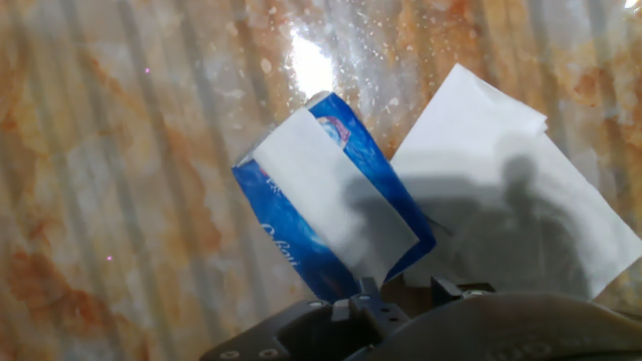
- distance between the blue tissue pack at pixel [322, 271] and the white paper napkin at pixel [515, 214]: 16.8 cm
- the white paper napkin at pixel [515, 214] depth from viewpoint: 37.7 cm
